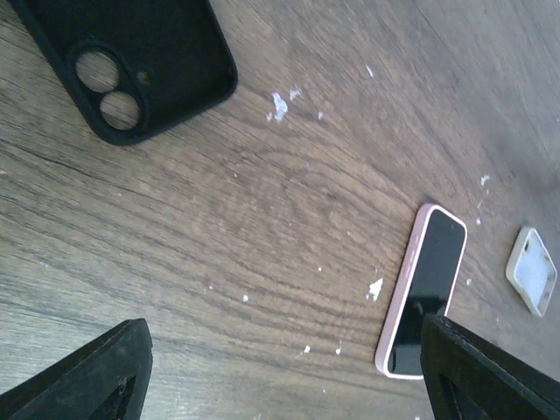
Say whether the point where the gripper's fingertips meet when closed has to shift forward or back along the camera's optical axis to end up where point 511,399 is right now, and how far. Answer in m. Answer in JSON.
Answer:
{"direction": "back", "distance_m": 0.037}

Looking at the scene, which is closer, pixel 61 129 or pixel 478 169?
pixel 61 129

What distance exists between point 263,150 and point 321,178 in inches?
1.92

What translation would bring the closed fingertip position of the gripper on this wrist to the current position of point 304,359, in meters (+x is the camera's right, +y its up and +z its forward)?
(0.014, -0.068, 0.144)

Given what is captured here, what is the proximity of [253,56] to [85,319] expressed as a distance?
0.523 ft

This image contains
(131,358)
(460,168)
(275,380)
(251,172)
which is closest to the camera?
(131,358)

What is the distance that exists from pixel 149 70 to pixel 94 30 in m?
0.025

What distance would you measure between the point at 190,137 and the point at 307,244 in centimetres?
10.3

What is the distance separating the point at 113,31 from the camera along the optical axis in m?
0.145

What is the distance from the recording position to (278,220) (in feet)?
0.701

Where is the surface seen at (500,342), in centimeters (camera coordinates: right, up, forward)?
(28.5, -17.0, 44.5)

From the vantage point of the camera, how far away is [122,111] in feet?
0.508

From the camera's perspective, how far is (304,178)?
0.222 metres

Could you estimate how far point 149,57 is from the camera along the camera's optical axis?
0.506 feet

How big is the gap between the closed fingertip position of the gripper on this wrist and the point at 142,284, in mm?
102

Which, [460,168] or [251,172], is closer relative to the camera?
[251,172]

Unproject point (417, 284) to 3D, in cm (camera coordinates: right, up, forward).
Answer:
(11.4, -6.1, 29.1)

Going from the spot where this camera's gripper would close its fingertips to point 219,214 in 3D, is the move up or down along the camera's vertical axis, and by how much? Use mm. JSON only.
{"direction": "up", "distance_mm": 34}

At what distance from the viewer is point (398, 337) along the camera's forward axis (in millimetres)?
283

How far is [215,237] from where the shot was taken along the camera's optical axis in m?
0.189

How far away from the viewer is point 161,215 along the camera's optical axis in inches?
6.71

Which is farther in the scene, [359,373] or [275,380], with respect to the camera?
[359,373]

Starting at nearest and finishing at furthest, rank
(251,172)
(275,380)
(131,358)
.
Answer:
(131,358) < (251,172) < (275,380)

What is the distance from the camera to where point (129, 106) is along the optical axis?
0.156m

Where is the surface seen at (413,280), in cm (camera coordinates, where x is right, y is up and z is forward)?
(10.9, -5.7, 28.7)

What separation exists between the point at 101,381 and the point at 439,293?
307 millimetres

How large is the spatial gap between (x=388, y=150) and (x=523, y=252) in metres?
0.313
